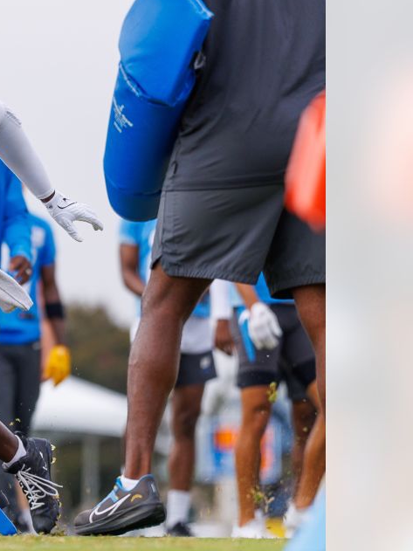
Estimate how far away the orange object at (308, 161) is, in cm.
645.3
